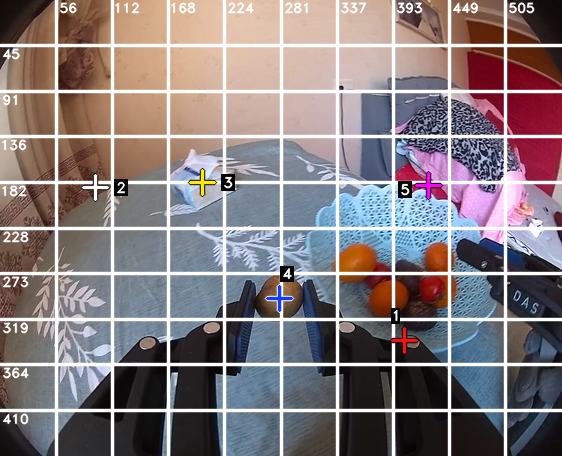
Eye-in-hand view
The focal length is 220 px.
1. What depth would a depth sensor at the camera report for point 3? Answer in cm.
34.9 centimeters.
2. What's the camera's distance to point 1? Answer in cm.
6.5 centimeters.
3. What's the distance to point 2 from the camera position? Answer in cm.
78.2 centimeters.
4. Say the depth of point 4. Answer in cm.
11.0 centimeters.
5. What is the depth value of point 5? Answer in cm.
108.2 centimeters.
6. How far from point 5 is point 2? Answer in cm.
187.7 centimeters.
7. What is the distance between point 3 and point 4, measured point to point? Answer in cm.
29.8 centimeters.
